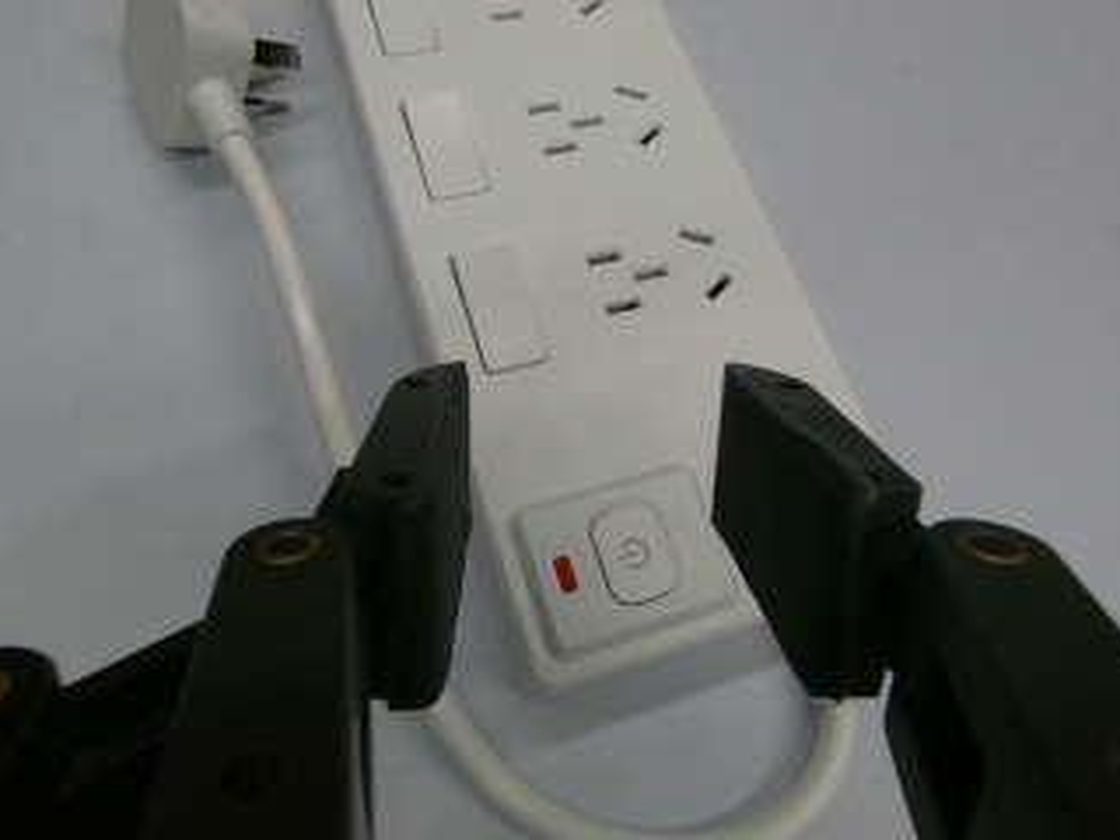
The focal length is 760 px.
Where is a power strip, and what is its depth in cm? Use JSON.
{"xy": [596, 264], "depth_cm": 17.1}
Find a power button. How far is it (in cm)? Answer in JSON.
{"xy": [631, 547], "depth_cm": 14.4}
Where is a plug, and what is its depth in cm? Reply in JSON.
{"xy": [194, 57], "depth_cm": 17.0}
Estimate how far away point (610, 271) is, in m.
0.171
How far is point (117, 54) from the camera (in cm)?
20.7
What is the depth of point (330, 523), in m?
0.077
